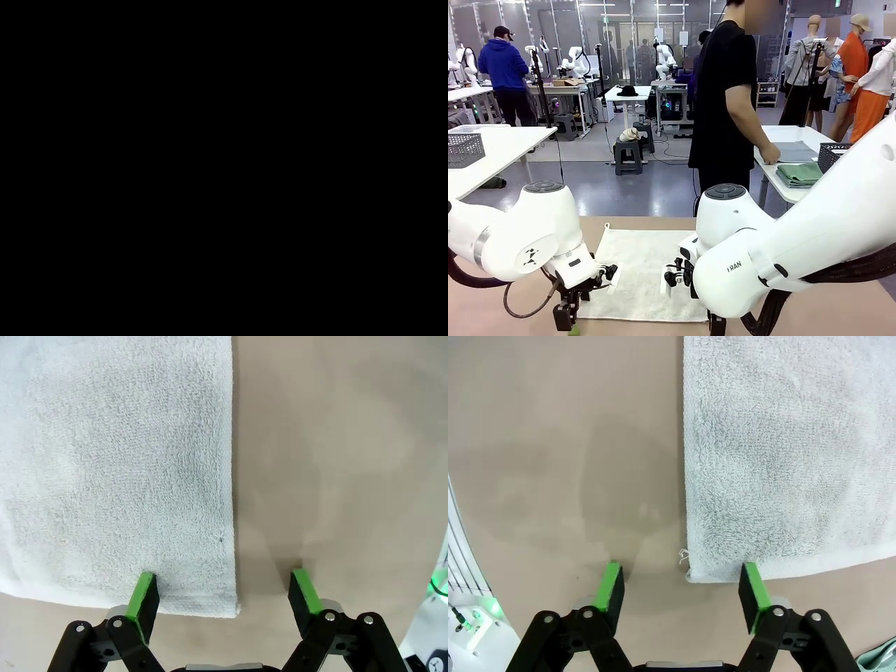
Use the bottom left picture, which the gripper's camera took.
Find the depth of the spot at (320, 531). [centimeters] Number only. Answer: 13.5
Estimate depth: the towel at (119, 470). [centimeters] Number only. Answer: 12.5
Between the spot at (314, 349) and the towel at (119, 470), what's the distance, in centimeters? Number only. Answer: 11.7
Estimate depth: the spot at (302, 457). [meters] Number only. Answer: 0.121
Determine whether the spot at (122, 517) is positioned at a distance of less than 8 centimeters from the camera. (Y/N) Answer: N
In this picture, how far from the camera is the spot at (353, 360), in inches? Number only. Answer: 4.0
